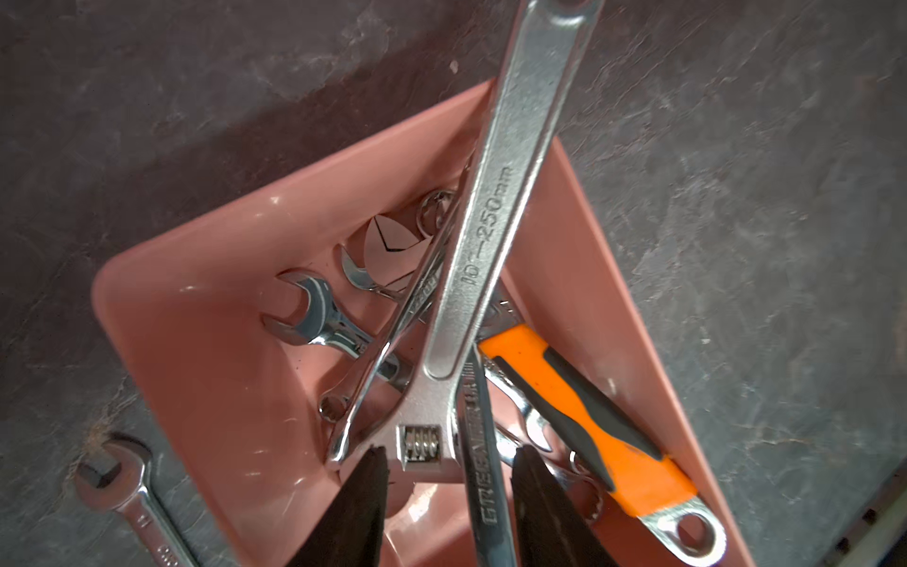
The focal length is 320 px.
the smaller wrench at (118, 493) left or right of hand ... Left
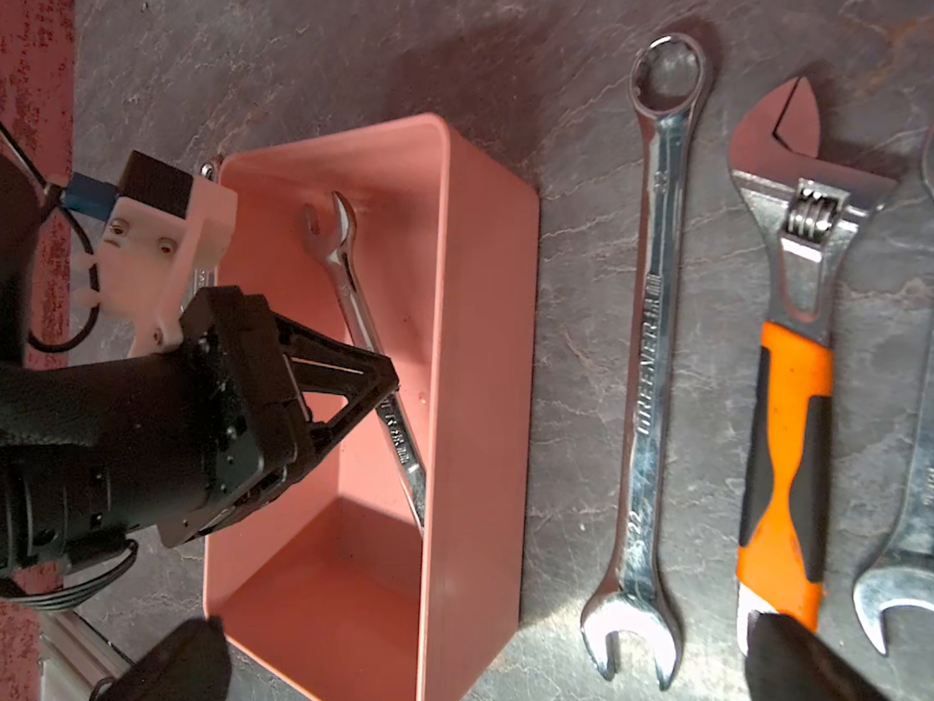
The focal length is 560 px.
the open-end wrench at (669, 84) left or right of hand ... Right
